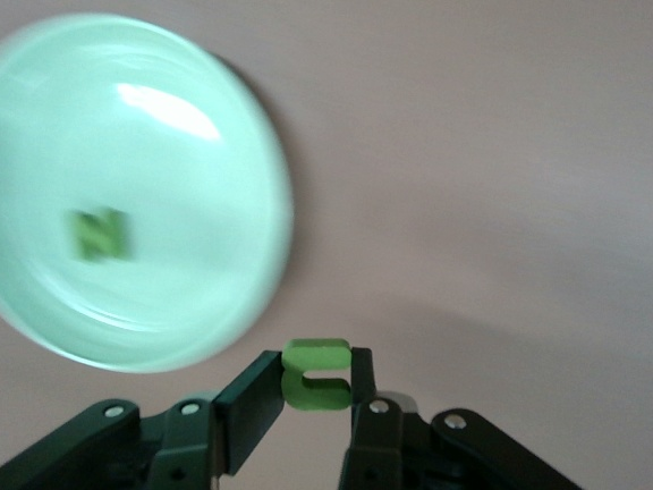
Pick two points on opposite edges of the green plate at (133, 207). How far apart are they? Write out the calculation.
Actual size ≈ 19.8 cm
Edges: (132, 19), (132, 371)
Size in the image = 371 - 19 = 352 px
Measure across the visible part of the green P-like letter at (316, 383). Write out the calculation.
Actual size ≈ 2.4 cm
Edges: (316, 339), (316, 410)
Size in the image = 410 - 339 = 71 px
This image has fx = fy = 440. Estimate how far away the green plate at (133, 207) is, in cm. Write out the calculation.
Distance from the camera = focal length * actual size / size in the image = 440 * 19.8 / 352 = 24.8 cm
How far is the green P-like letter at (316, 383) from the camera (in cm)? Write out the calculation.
Distance from the camera = focal length * actual size / size in the image = 440 * 2.4 / 71 = 14.9 cm
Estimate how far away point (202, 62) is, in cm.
23.3
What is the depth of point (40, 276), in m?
0.273
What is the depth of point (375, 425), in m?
0.109
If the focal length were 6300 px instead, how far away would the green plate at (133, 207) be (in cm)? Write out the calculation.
Distance from the camera = focal length * actual size / size in the image = 6300 * 19.8 / 352 = 354.4 cm
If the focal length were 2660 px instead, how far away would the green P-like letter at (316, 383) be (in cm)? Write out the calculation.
Distance from the camera = focal length * actual size / size in the image = 2660 * 2.4 / 71 = 89.9 cm
